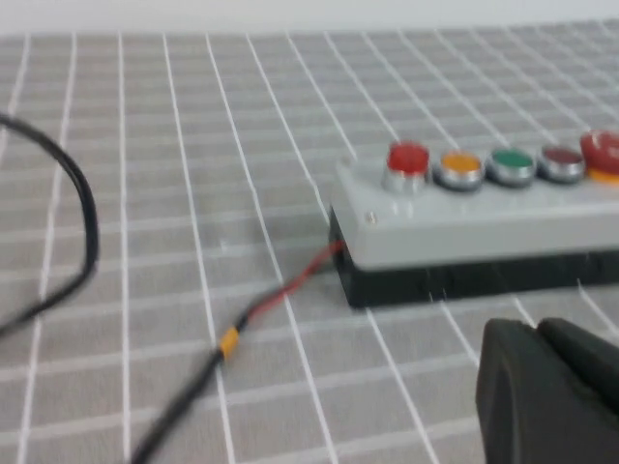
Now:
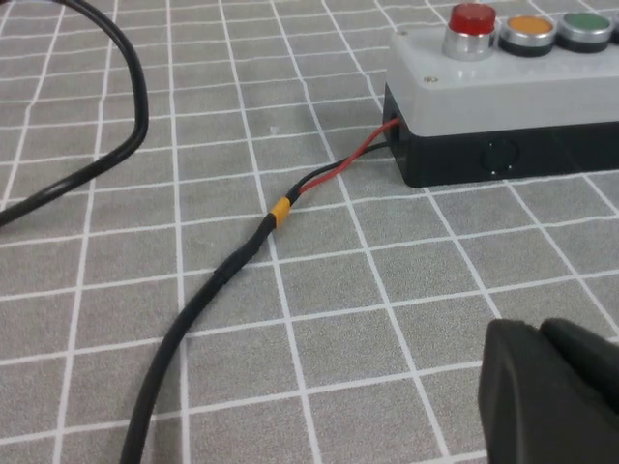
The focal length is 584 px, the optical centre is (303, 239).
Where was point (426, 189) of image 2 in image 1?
[368, 311]
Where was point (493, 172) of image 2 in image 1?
[430, 295]
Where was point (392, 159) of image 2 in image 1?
[337, 279]
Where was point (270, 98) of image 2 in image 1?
[221, 205]
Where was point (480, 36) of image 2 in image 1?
[415, 174]
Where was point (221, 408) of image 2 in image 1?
out of view
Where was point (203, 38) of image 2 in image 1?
[156, 134]
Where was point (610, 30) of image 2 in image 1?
[534, 167]
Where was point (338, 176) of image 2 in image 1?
[285, 296]
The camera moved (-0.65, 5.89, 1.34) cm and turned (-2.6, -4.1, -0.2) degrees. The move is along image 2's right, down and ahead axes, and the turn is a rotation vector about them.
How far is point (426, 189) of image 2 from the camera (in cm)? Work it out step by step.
In image 1: (368, 311)
Lens distortion: small
Without the rotation = (368, 311) rotated by (2.6, 4.1, 0.2) degrees = (410, 285)
Parallax in y = 285 - 189 = 96 px
Pixels from centre = 285 - 239 = 46 px
Depth = (focal length * move down - pixels from centre * move ahead) / parallax = (584 * 5.89 - 46 * 1.34) / 96 = (3439.76 - 61.64) / 96 = 3378.12 / 96 = 35.2 cm
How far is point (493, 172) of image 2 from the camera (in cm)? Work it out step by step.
In image 1: (430, 295)
Lens distortion: small
Without the rotation = (430, 295) rotated by (2.6, 4.1, 0.2) degrees = (474, 270)
Parallax in y = 270 - 172 = 98 px
Pixels from centre = 270 - 239 = 31 px
Depth = (focal length * move down - pixels from centre * move ahead) / parallax = (584 * 5.89 - 31 * 1.34) / 98 = (3439.76 - 41.54) / 98 = 3398.22 / 98 = 34.7 cm
